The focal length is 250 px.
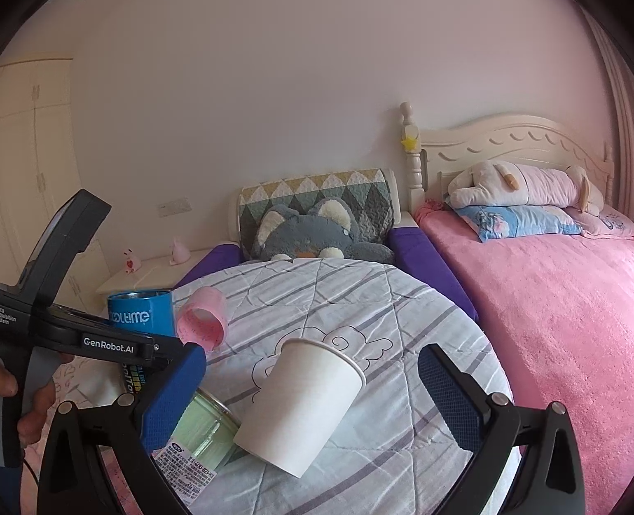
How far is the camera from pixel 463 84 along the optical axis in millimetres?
884

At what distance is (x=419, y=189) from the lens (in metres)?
1.104

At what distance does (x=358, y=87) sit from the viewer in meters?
0.984

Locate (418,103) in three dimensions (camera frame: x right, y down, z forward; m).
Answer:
(0.480, -0.737, 0.976)

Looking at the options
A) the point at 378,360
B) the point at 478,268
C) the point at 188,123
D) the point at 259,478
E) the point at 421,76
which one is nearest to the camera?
the point at 259,478

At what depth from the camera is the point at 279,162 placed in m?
1.180

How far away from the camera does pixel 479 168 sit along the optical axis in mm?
900

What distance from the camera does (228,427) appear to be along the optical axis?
14.4cm

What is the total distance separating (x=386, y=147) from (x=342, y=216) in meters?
0.451

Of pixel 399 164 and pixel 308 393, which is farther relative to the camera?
pixel 399 164

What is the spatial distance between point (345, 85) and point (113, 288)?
1.700 meters

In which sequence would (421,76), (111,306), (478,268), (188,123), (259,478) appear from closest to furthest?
(259,478) < (111,306) < (478,268) < (421,76) < (188,123)

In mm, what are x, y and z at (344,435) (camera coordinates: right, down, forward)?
(22, 136, 160)

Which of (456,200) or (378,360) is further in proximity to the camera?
(456,200)

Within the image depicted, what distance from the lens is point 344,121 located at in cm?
106.5

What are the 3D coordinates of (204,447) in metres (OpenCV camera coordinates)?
(-0.075, 0.126, 0.122)

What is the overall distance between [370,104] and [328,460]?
125.0 centimetres

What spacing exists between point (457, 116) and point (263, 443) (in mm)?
1378

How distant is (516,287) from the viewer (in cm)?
49.9

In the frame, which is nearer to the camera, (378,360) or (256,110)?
(378,360)

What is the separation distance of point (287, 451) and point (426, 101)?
132.5 centimetres

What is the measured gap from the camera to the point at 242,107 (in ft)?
3.519

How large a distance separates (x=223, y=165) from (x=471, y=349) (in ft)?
4.330
